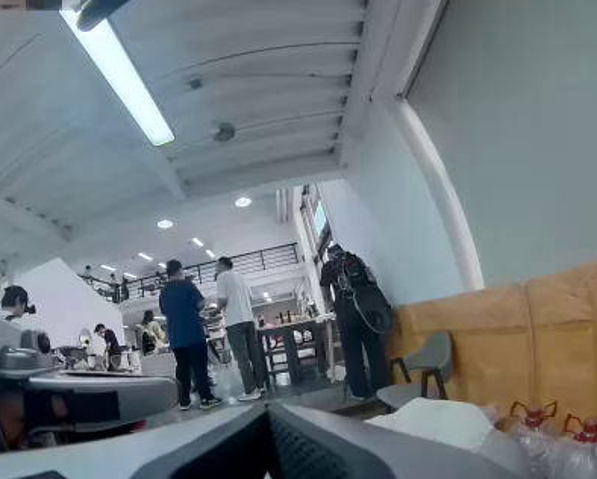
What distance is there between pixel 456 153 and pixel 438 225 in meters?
0.496

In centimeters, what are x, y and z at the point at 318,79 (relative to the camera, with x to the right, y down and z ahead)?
(20.6, -139.9, 189.0)

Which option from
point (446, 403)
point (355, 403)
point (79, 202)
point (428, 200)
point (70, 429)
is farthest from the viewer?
point (79, 202)

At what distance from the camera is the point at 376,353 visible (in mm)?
1938

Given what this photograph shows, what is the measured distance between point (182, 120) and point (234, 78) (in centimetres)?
58.8

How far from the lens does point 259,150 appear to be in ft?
8.367

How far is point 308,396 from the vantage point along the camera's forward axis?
2.092m

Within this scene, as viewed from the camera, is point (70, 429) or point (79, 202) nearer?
point (70, 429)

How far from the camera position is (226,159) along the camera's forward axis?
2.518 meters

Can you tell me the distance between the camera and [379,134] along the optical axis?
201.7 centimetres

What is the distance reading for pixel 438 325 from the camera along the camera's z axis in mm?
1463

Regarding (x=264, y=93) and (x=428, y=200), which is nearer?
(x=428, y=200)

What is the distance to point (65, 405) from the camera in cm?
6.7

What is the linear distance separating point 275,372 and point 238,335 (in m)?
0.790

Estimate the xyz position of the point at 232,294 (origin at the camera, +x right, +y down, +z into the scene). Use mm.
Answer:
(-762, 629, 2511)

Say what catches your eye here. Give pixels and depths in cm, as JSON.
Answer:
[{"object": "white seat", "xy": [446, 420], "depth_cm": 73.0}]

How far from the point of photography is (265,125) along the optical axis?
2229 mm

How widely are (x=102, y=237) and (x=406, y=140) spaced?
3.626 m
